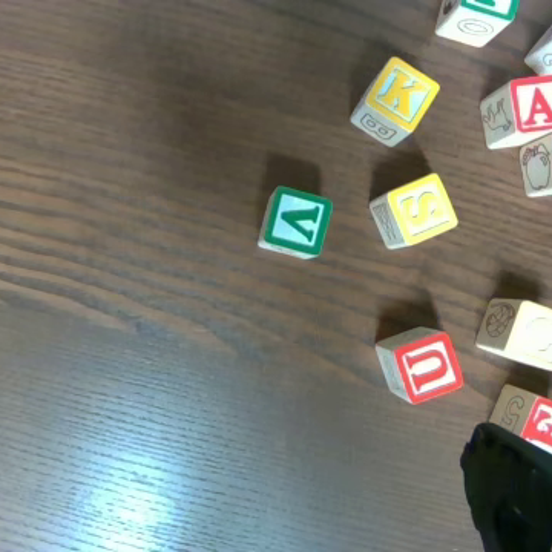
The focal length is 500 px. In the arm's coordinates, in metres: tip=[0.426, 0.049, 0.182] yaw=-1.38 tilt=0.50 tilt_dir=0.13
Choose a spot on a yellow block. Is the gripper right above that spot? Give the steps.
Yellow block: pixel (402, 94)
Going straight down, the gripper lands at: (206, 352)
Gap right in the picture ≈ 0.101 m
Gap up in the picture ≈ 0.138 m
Picture right, in the arm's axes = (cos(yaw), sin(yaw)) = (cos(-1.38), sin(-1.38)) = (0.190, -0.982)
Picture up, in the arm's axes = (-sin(yaw), cos(yaw)) = (0.982, 0.190)
Move = gap right × picture right + gap up × picture up = 0.101 × (0.190, -0.982) + 0.138 × (0.982, 0.190) = (0.155, -0.073) m
Target = tip + move = (0.426, 0.049) + (0.155, -0.073) = (0.581, -0.024) m
Length of the move = √(0.155² + (-0.073)²) = 0.171 m
Lined up (within 0.02 m)? 0.171 ≥ 0.02, so no
